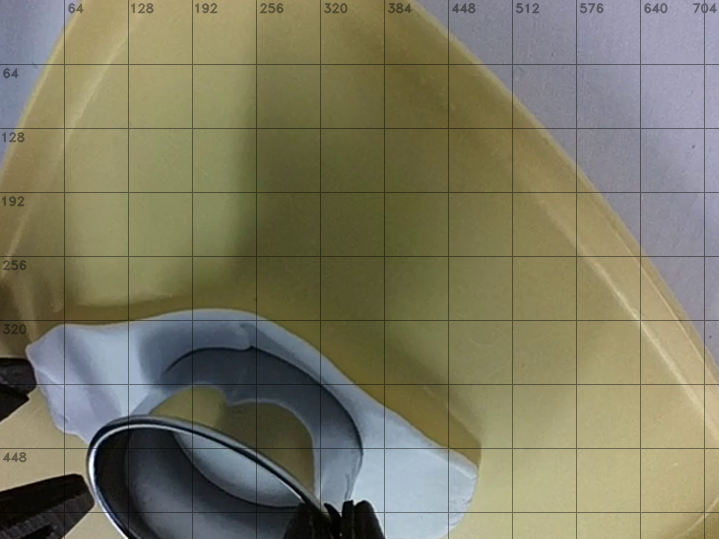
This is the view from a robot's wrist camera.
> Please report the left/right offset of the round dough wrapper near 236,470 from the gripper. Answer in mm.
left: 30 mm
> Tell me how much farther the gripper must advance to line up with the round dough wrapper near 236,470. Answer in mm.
22 mm
